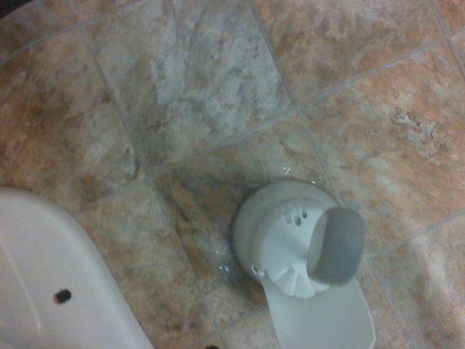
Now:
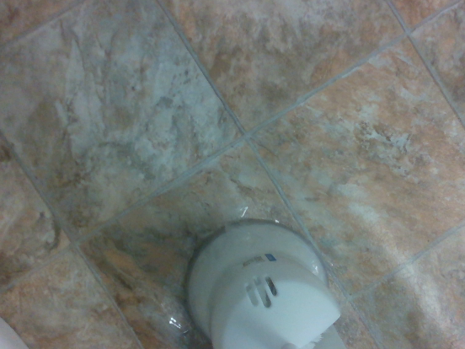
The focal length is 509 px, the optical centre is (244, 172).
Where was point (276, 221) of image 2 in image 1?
[313, 182]
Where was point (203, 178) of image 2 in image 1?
[257, 138]
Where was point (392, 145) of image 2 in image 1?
[420, 130]
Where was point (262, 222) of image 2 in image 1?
[301, 181]
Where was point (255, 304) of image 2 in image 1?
[289, 222]
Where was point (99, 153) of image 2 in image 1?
[178, 106]
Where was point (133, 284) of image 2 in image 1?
[190, 217]
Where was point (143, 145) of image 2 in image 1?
[213, 104]
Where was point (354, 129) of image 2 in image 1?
[389, 112]
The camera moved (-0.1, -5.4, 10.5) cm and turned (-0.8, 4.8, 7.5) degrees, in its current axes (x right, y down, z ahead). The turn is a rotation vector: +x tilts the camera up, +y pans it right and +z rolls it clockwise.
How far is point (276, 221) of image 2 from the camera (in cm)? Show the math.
Same point in image 1: (313, 182)
Lens distortion: small
Without the rotation = (313, 182) rotated by (0.8, -4.8, -7.5) degrees = (270, 169)
Parallax in y = 169 − 221 = -52 px
Pixels from centre = 169 − 172 = -3 px
Depth = (focal length × move down − pixels from centre × move ahead) ÷ parallax = (509 × (-5.4) − (-3) × 10.5) ÷ (-52) = (-2748.6 − (-31.5)) ÷ (-52) = -2717.1 ÷ (-52) = 52.3 cm
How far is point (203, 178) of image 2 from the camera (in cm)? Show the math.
Same point in image 1: (257, 138)
Lens distortion: small
Without the rotation = (257, 138) rotated by (0.8, -4.8, -7.5) degrees = (209, 132)
Parallax in y = 132 − 178 = -46 px
Pixels from centre = 132 − 172 = -40 px
Depth = (focal length × move down − pixels from centre × move ahead) ÷ parallax = (509 × (-5.4) − (-40) × 10.5) ÷ (-46) = (-2748.6 − (-420)) ÷ (-46) = -2328.6 ÷ (-46) = 50.6 cm
